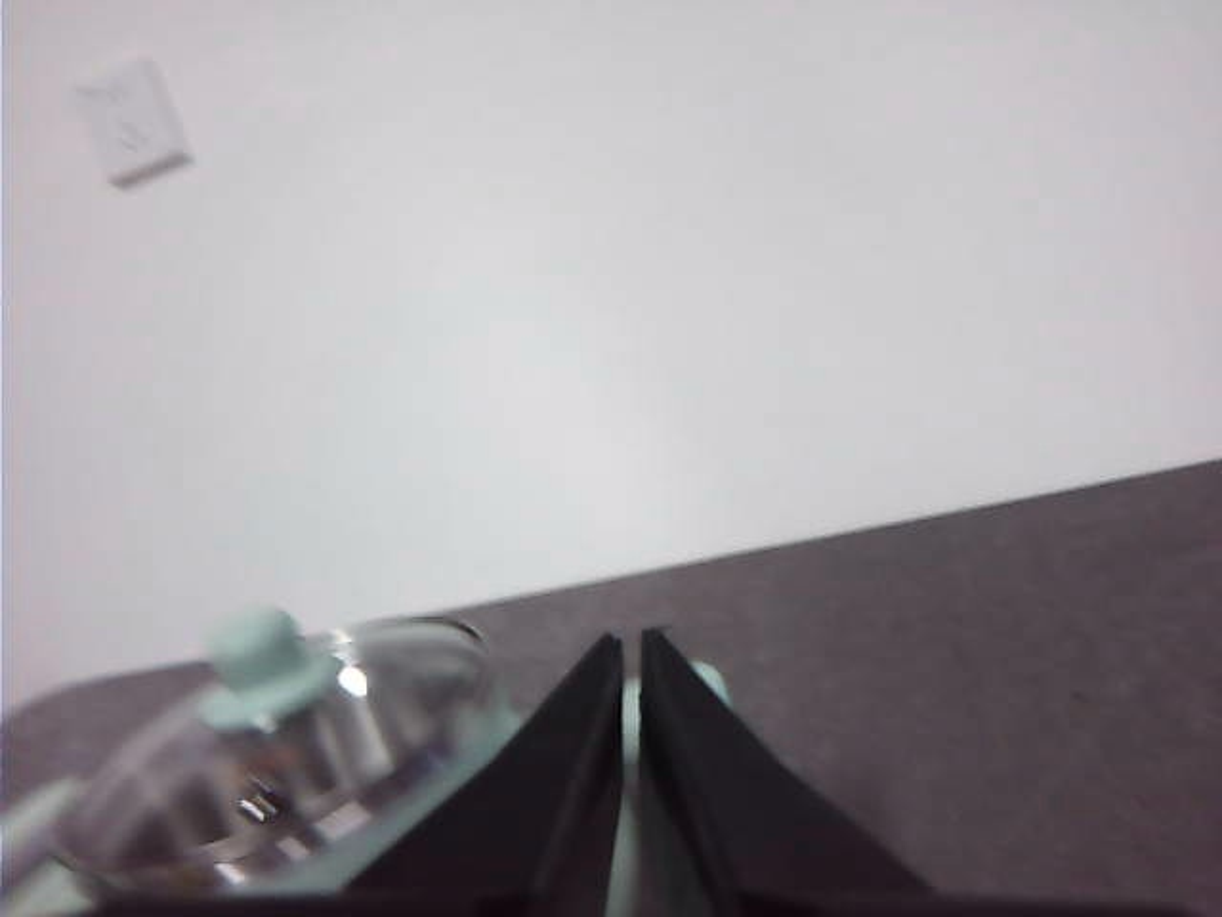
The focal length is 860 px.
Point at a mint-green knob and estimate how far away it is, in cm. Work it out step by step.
Position in the image: (273, 677)
Edges: (215, 634), (292, 711)
Size in pixels = sqrt((292 - 215)^2 + (711 - 634)^2) = 109 px
True size: about 4.1 cm
Distance = focal length * true size / size in pixels = 860 * 4.1 / 109 = 32.3 cm
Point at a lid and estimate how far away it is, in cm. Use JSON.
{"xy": [316, 730], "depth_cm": 32.0}
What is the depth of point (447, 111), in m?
0.751
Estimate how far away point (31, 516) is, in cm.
94.9
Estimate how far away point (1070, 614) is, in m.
0.529
